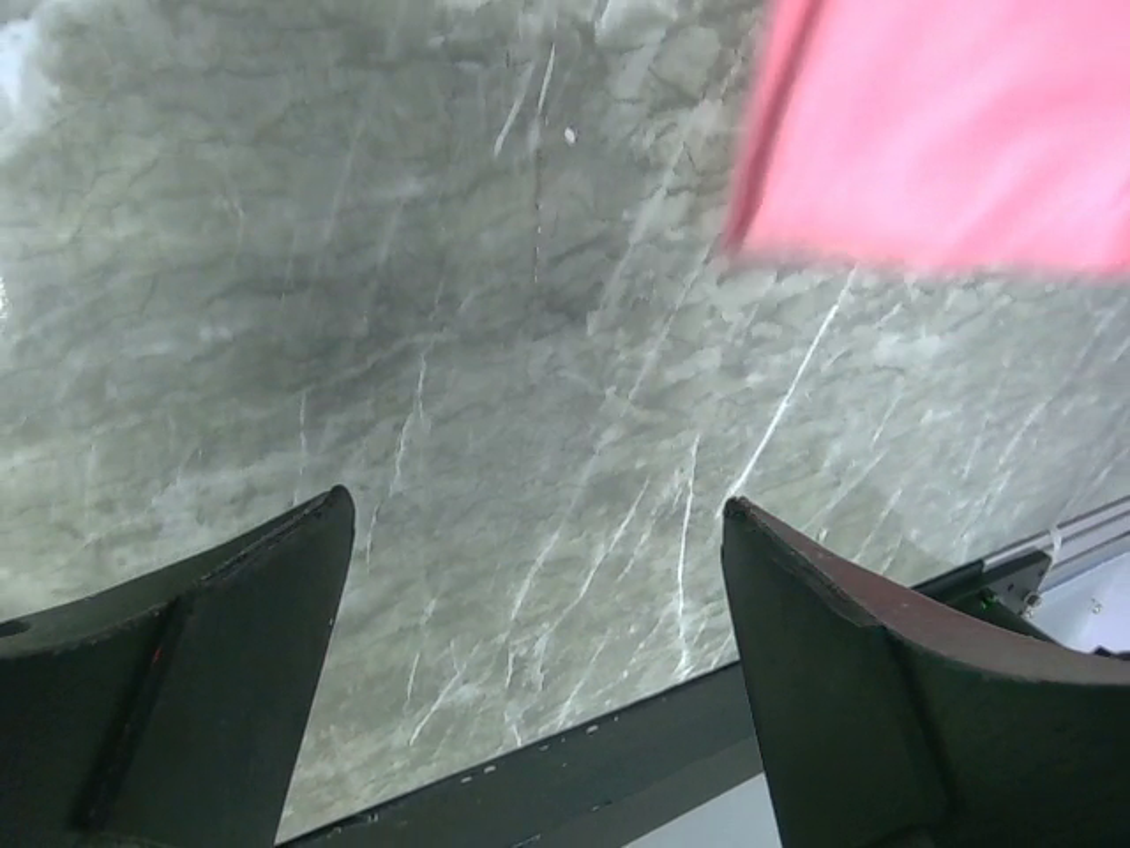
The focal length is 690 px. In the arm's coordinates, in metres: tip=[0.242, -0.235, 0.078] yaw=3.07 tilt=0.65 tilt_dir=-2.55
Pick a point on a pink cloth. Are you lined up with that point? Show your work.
Pink cloth: at (927, 133)
Going straight down, the gripper lands at: (423, 389)
Error right in the picture ≈ 0.190 m
Error up in the picture ≈ 0.064 m
Picture right, in the arm's axes = (cos(yaw), sin(yaw)) = (cos(3.07), sin(3.07)) = (-0.997, 0.072)
Picture up, in the arm's axes = (-sin(yaw), cos(yaw)) = (-0.072, -0.997)
Move = error right × picture right + error up × picture up = 0.190 × (-0.997, 0.072) + 0.064 × (-0.072, -0.997) = (-0.194, -0.050) m
New position = tip + move = (0.242, -0.235) + (-0.194, -0.050) = (0.048, -0.285) m
Distance to move = √((-0.194)² + (-0.050)²) = 0.200 m
Lined up (within 0.02 m)? 0.200 ≥ 0.02, so no
